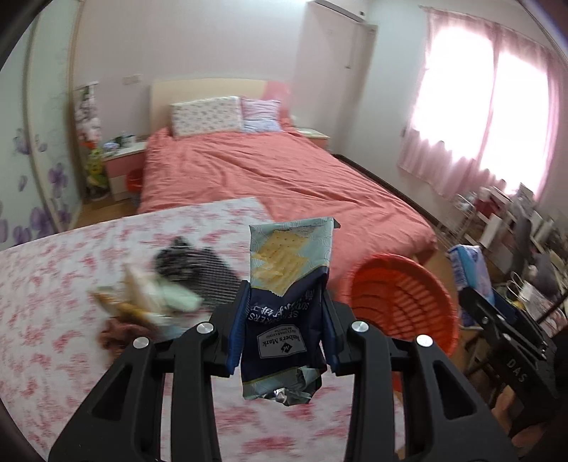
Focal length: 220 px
Question: Which is closest to the camera between the point at [364, 108] and the point at [364, 206]? Answer in a sentence.
Answer: That would be the point at [364, 206].

Question: Report the depth value at the point at [334, 96]. Tell me briefly.
Answer: 2.52 meters.

Question: More than 0.94 meters between the camera and the point at [436, 233]?
Answer: yes

